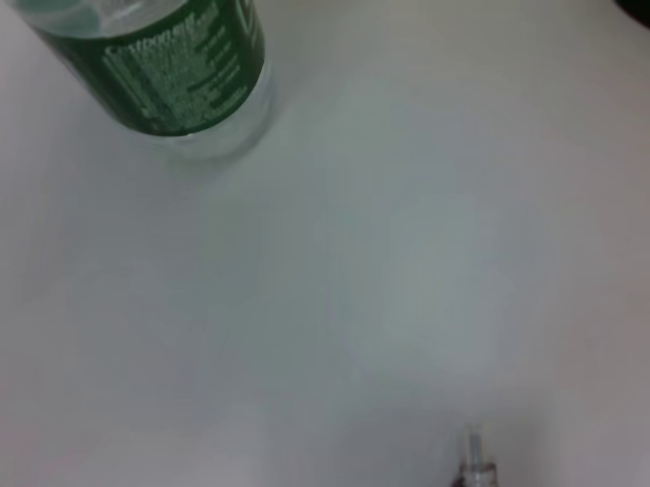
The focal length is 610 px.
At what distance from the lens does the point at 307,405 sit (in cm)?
19.7

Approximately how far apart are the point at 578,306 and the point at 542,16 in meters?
0.107

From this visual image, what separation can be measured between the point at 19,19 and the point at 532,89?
0.197 m

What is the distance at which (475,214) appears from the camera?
0.209 m

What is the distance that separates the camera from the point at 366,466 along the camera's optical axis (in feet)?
0.625

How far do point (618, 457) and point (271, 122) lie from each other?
158mm

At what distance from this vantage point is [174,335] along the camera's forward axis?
0.206 meters

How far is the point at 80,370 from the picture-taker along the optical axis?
0.205 meters

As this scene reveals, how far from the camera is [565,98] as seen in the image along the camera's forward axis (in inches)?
8.59

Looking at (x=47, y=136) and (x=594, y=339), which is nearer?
(x=594, y=339)

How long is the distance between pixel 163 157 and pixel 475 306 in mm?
122

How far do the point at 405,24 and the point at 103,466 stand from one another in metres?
0.185

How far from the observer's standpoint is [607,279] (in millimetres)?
201

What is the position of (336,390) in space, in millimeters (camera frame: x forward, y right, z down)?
(197, 2, 47)

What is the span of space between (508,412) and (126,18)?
6.06 inches

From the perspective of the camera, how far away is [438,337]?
0.199 m

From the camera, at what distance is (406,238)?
0.209 meters

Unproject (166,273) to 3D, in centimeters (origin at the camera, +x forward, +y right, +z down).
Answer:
(21.2, -5.7, 1.0)

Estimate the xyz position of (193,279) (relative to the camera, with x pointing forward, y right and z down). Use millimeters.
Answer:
(210, -47, 12)
